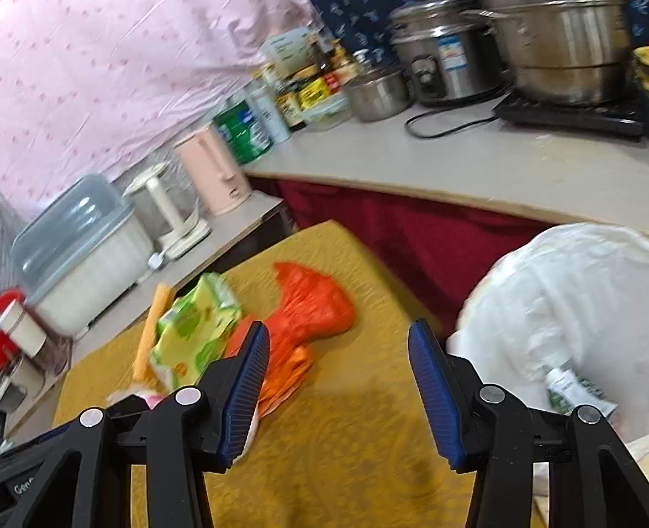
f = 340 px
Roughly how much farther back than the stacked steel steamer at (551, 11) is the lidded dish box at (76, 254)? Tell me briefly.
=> Something like 36.4 cm.
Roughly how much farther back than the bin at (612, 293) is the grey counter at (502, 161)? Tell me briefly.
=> Something like 15.4 cm.
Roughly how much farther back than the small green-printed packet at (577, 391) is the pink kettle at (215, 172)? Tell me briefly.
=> Something like 52.3 cm.
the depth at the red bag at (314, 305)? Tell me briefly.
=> Estimated at 34.7 cm.
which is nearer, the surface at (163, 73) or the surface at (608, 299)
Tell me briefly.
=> The closer one is the surface at (608, 299).
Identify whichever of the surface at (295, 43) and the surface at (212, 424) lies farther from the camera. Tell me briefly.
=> the surface at (295, 43)
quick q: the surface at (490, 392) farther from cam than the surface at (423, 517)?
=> no
